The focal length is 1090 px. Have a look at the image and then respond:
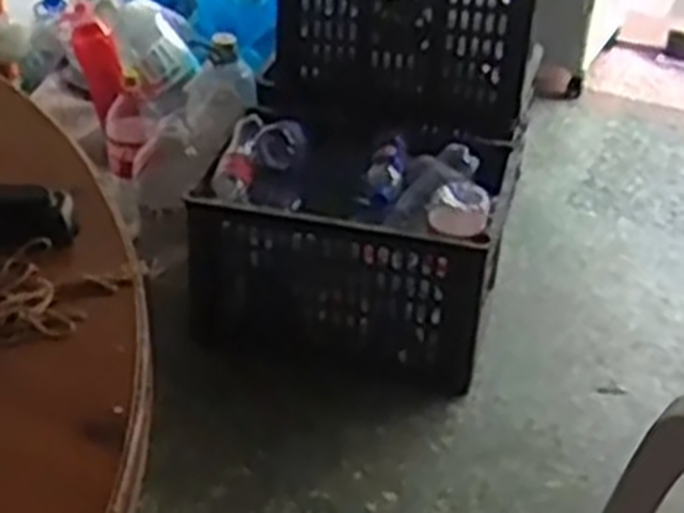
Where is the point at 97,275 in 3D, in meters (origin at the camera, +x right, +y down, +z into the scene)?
(-0.155, 0.012, 0.689)

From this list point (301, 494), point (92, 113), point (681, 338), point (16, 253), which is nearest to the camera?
point (16, 253)

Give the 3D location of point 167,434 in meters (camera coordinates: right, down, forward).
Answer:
(-0.254, 0.258, 1.565)

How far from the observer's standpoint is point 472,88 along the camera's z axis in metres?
1.871

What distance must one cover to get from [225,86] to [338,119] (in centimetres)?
24.5

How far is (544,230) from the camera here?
7.055ft

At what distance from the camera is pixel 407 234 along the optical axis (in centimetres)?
165.2

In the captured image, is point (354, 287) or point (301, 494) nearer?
point (301, 494)

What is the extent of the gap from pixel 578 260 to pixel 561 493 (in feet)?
2.094

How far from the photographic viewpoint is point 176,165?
1880 mm

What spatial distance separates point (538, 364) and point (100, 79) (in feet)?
3.741

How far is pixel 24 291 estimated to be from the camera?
671mm

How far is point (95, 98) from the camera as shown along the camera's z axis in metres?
2.397

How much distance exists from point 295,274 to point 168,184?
0.312 metres

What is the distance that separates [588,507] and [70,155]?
1002 mm

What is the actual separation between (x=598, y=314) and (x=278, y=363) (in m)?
0.559

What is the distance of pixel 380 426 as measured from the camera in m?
1.703

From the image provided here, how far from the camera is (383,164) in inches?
70.78

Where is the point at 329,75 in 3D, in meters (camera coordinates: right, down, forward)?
(-0.022, -0.308, 1.917)

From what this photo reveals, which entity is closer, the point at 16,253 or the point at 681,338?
the point at 16,253

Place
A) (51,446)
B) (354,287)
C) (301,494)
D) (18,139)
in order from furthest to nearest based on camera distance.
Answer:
(354,287) > (301,494) > (18,139) > (51,446)

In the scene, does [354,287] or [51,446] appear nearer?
[51,446]

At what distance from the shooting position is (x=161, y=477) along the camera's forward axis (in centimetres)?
152.7
